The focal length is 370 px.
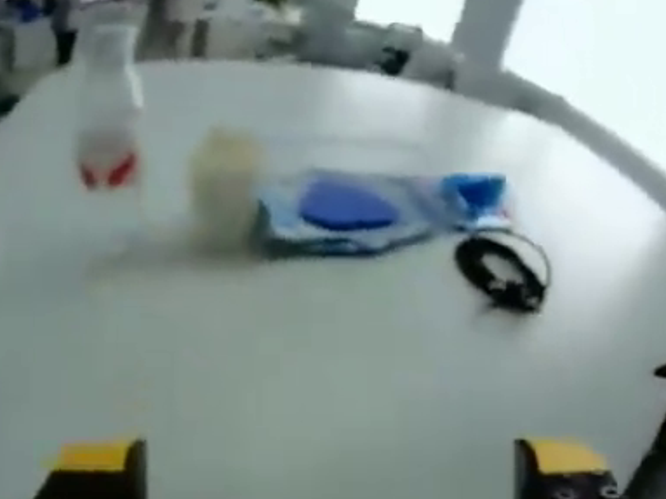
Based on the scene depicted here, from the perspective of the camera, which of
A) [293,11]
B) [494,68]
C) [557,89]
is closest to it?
[557,89]

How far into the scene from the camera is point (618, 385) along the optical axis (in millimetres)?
273

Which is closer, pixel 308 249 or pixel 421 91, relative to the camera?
pixel 308 249

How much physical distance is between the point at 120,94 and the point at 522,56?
294.7cm

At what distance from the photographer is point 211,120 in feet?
1.673

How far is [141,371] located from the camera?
0.190 metres

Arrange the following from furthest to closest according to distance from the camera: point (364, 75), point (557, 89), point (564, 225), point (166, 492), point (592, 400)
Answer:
point (557, 89)
point (364, 75)
point (564, 225)
point (592, 400)
point (166, 492)

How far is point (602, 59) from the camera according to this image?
1.746 m

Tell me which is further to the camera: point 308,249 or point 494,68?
point 494,68

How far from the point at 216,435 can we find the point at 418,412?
0.407 feet

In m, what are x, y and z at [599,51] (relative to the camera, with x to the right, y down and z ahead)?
(1.782, -1.412, 1.745)

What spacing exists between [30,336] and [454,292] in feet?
1.120

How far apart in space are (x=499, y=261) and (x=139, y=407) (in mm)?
371

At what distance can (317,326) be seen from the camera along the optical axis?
25.2 centimetres

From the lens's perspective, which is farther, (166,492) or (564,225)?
(564,225)

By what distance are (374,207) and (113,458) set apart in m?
0.333

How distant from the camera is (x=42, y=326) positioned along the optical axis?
189 millimetres

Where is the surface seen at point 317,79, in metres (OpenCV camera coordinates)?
(-0.039, -0.449, 0.897)

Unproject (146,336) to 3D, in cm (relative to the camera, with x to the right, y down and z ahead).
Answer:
(-11.9, 5.3, 21.0)

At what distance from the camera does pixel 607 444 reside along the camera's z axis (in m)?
0.214

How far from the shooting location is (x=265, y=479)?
0.160m

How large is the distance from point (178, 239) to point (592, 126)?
2.600 meters

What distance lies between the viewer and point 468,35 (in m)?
2.577
